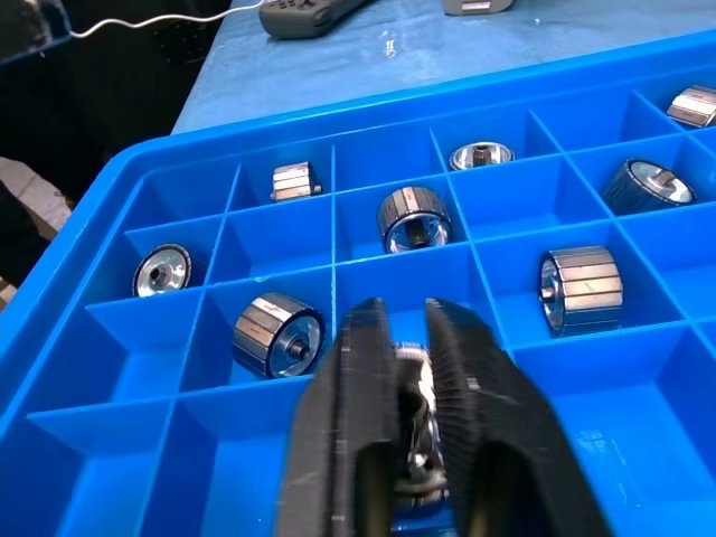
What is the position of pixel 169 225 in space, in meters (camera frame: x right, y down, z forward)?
(-0.086, -0.022, 0.204)

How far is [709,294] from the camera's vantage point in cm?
17.0

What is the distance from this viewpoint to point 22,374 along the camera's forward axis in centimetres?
14.2

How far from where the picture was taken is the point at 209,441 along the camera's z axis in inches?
5.90

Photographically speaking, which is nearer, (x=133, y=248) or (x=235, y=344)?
(x=235, y=344)

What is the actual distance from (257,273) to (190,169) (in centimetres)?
7.1

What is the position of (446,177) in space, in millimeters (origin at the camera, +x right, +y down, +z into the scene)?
(42, -43, 198)

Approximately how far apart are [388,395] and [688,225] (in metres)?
0.164

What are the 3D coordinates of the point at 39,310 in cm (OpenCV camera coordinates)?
(-11.2, 1.4, 15.5)

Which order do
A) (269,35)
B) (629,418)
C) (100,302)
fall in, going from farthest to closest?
(269,35)
(100,302)
(629,418)

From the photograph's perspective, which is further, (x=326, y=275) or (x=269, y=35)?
(x=269, y=35)

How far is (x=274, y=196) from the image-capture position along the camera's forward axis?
0.219 meters

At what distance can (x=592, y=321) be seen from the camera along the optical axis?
0.152 m

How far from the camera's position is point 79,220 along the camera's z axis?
0.630ft

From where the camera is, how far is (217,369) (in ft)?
0.545

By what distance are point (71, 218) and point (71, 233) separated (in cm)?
1.3

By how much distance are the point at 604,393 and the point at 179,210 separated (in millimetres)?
216

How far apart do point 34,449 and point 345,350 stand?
0.122m

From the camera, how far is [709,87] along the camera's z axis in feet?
0.717

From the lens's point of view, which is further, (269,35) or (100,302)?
(269,35)

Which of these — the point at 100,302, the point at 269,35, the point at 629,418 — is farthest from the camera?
the point at 269,35

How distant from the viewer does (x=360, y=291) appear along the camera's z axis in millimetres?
177
